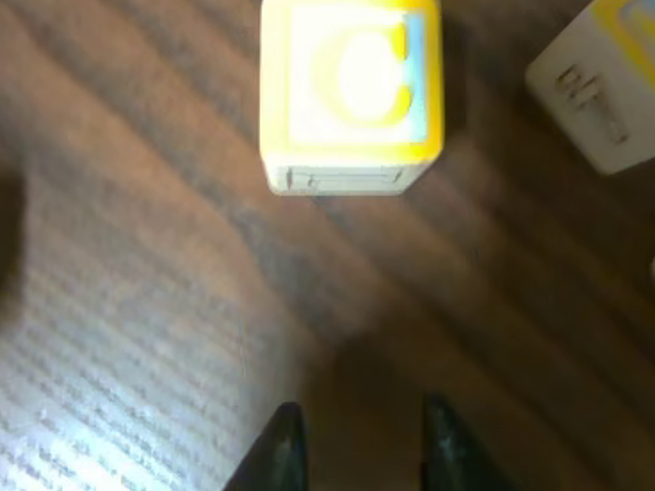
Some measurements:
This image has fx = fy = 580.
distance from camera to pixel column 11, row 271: 11.8 cm
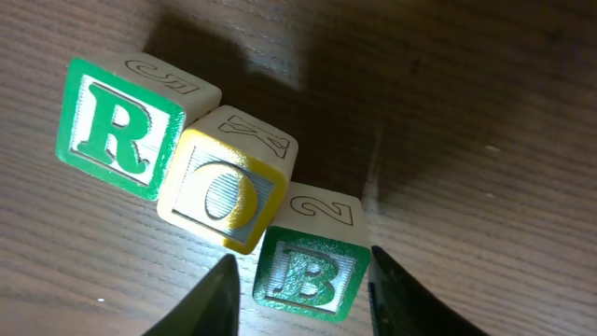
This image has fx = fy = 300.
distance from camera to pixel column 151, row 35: 9.6 cm
